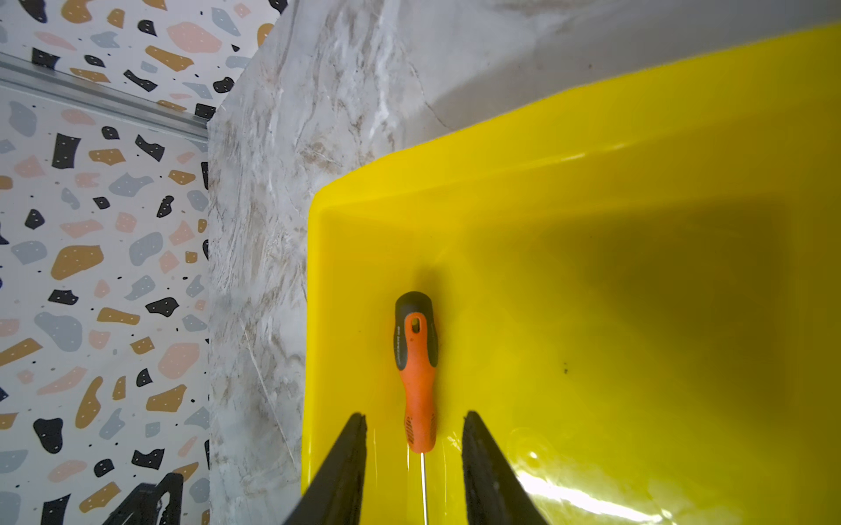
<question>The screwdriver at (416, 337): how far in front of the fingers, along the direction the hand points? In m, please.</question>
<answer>about 0.064 meters</answer>
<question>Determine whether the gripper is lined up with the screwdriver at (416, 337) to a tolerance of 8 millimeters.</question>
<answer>no</answer>
